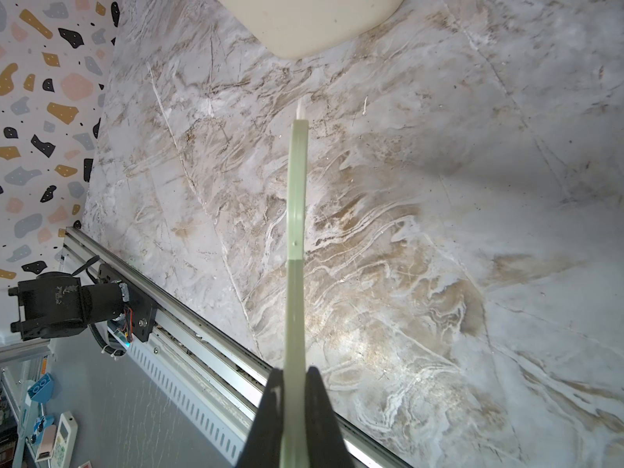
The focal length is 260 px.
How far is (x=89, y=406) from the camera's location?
52.2 cm

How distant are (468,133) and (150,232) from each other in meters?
0.49

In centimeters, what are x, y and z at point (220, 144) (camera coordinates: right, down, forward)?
(-13.9, -12.7, 38.7)

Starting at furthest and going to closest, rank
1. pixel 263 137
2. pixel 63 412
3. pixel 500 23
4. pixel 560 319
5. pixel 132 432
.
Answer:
pixel 63 412, pixel 132 432, pixel 263 137, pixel 500 23, pixel 560 319

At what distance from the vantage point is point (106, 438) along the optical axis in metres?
0.49

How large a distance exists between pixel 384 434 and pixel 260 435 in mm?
258

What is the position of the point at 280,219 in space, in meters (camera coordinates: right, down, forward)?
(-0.041, -0.017, 0.333)

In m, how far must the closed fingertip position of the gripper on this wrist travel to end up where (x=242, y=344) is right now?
0.28

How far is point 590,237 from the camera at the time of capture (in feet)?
0.69

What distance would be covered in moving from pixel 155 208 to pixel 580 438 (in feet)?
1.86

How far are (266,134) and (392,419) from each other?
1.104 ft

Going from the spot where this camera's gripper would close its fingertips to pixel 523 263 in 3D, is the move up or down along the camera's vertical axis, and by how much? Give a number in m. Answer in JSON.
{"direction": "up", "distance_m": 0.028}

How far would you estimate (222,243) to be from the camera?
1.235 ft

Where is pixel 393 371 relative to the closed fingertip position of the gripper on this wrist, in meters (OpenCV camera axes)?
(0.086, 0.076, 0.170)

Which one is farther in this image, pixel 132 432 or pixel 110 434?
pixel 110 434

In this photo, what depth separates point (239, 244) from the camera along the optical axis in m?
0.36

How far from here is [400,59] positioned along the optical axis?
0.904 ft

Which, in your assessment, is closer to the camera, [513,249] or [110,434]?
[513,249]

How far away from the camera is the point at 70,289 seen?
387mm

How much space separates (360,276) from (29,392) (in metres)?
0.85

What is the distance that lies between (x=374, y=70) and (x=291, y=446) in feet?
1.04

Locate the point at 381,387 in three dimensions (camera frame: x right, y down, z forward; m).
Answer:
(0.068, 0.142, 0.268)

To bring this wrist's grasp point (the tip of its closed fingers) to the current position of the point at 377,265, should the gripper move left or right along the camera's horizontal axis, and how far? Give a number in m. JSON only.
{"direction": "right", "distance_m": 0.074}

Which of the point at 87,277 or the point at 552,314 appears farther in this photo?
the point at 87,277

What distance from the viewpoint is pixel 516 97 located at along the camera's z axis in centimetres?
23.2

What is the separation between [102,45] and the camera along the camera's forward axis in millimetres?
587

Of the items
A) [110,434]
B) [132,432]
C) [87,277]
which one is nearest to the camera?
[132,432]
